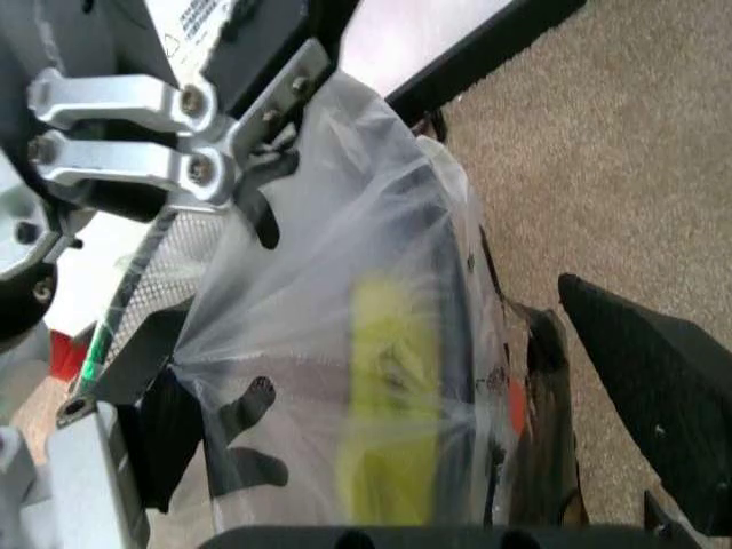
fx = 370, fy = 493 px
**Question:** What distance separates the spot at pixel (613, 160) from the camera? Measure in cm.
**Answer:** ~34.5 cm

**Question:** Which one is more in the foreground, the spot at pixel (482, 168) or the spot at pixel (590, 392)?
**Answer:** the spot at pixel (590, 392)

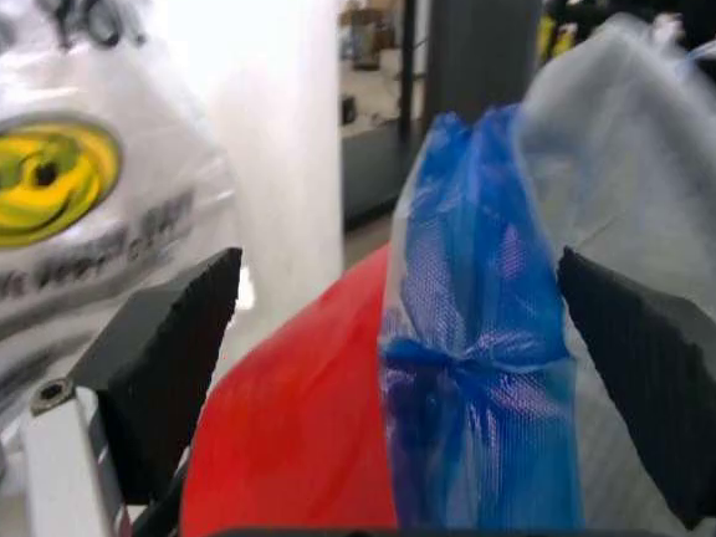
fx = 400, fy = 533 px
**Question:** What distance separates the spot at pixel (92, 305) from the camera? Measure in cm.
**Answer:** ~34.4 cm

